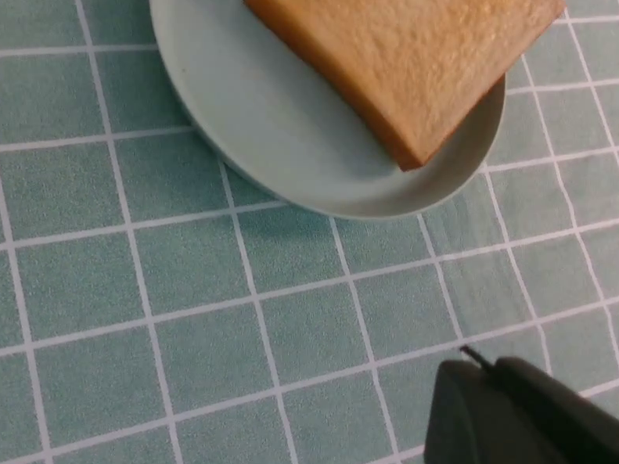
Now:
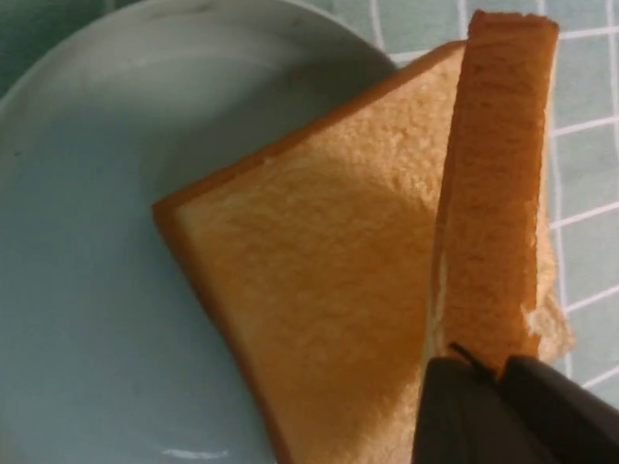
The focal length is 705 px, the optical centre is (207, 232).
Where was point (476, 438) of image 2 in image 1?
on the gripper
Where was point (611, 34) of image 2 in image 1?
out of view
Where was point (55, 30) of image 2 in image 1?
out of view
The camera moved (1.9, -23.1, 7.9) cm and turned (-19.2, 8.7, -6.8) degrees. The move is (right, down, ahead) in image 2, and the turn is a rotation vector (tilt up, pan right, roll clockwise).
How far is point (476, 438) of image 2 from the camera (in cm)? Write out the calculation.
Match in image 1: it moves with the camera, so can't triangulate
Estimated depth ≈ 9.2 cm
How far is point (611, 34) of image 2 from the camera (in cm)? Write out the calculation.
Match in image 1: out of view, so can't triangulate
Estimated depth ≈ 30.7 cm
